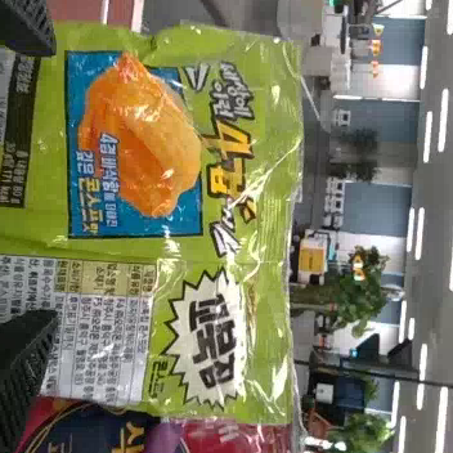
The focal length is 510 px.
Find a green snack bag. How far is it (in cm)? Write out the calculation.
Pixel: (107, 183)
Edges: (53, 393), (78, 24)
Apparent size = sqrt((78 - 53)^2 + (393 - 24)^2) = 370 px
True size: about 13.3 cm
Depth = focal length * true size / apparent size = 510 * 13.3 / 370 = 18.3 cm
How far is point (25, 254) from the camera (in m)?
0.172
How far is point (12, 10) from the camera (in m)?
0.132
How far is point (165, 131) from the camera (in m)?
0.183
